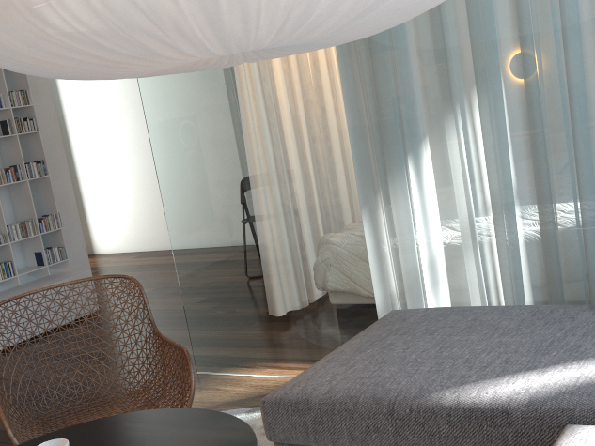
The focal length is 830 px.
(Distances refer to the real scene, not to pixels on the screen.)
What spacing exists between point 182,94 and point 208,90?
158 millimetres

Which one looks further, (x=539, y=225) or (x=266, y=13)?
(x=539, y=225)

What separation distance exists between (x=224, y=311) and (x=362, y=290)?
0.82 m

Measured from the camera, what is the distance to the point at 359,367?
2.66 m

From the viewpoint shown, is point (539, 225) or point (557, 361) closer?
point (557, 361)

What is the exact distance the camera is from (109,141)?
893 cm

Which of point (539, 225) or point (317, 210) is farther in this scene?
point (317, 210)

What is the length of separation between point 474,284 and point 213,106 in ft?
4.84

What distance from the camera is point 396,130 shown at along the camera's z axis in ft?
11.3

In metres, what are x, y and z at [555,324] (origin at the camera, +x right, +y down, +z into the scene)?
(0.86, 0.34, 2.72)

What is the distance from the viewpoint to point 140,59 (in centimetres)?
203

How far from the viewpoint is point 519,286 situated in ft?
10.8

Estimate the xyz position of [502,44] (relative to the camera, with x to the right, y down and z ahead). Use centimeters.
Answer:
(77, -67, 313)

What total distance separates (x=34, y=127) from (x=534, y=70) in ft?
13.4

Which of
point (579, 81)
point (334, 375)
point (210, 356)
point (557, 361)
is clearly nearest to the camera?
point (557, 361)

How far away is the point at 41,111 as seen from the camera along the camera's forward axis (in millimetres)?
6413

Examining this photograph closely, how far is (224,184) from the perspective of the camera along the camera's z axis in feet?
13.1

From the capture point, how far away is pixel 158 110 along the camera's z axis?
4.11 m

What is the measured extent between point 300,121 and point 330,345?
1.04 meters

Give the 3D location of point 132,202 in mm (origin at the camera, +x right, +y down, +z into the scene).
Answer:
(-1763, -219, 8942)

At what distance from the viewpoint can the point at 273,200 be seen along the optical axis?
12.7 ft

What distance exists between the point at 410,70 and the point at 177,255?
1.60 m

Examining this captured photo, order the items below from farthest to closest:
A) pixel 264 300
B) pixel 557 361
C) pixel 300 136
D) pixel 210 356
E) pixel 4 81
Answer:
pixel 4 81, pixel 210 356, pixel 264 300, pixel 300 136, pixel 557 361
